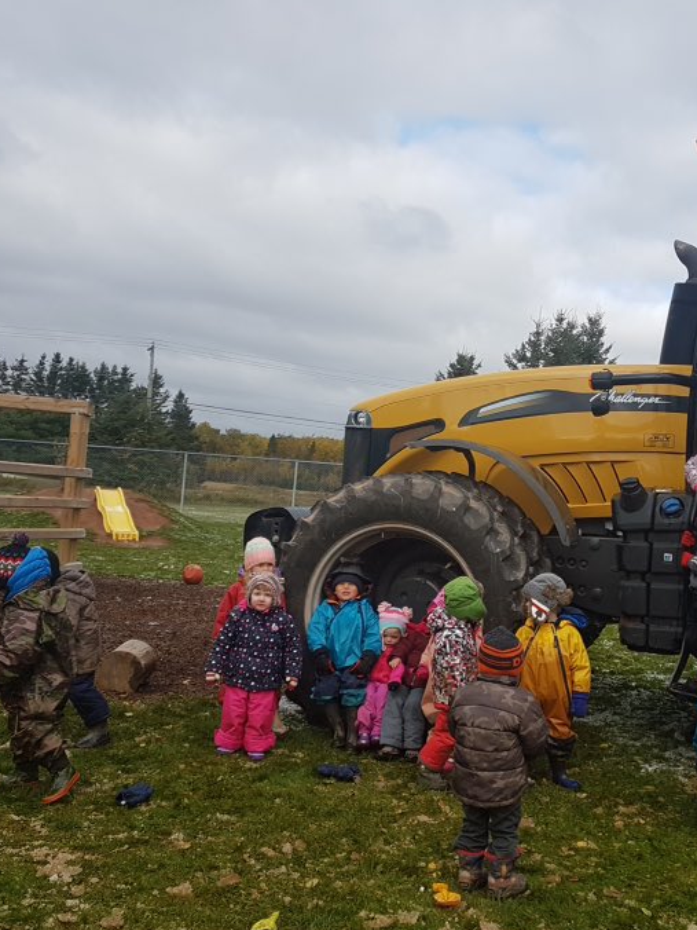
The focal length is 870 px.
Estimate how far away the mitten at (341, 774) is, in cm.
497.3
